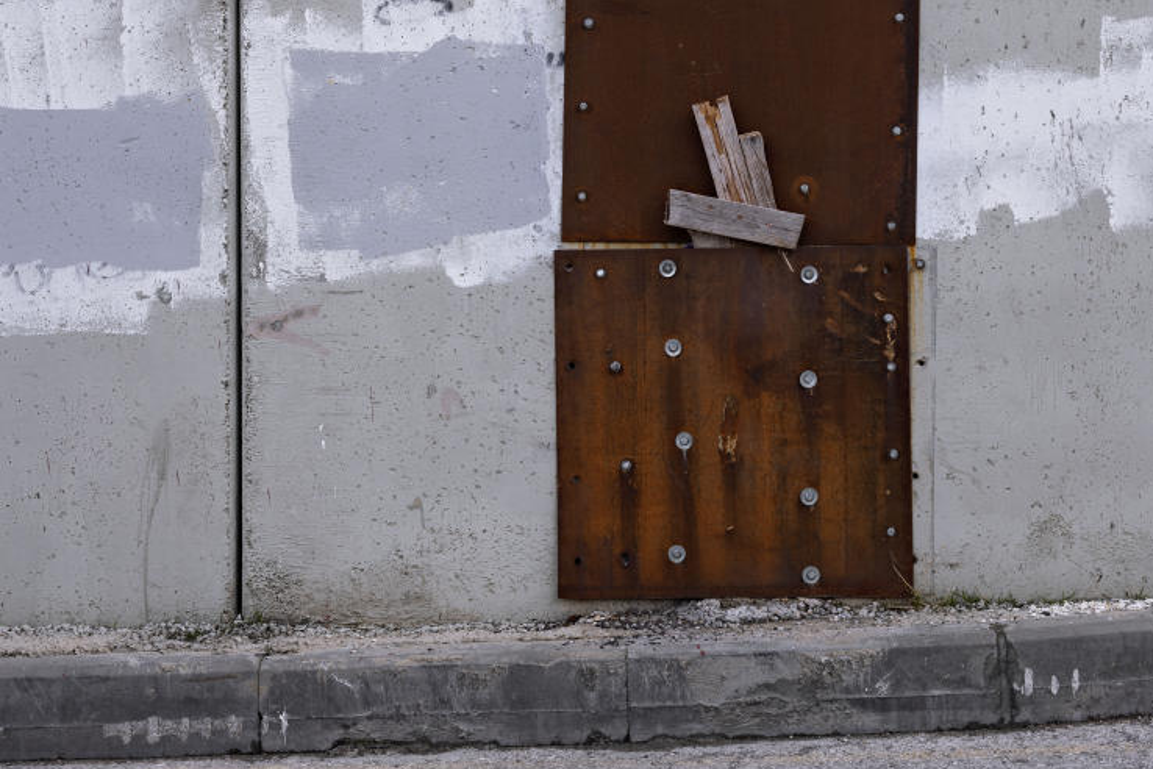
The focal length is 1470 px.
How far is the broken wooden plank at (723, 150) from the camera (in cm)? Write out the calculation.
Opposite edges: (709, 100), (738, 203)
Physical size ≈ 36.7 cm
Size in pixels = √((738 − 709)² + (203 − 100)²) = 107 px
Distance = focal length × physical size ÷ size in pixels = 1470 × 36.7 ÷ 107 = 504.2 cm
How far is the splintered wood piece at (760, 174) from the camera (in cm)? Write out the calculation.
Opposite edges: (750, 132), (765, 207)
Physical size ≈ 26.6 cm
Size in pixels = √((765 − 750)² + (207 − 132)²) = 76 px
Distance = focal length × physical size ÷ size in pixels = 1470 × 26.6 ÷ 76 = 514.5 cm
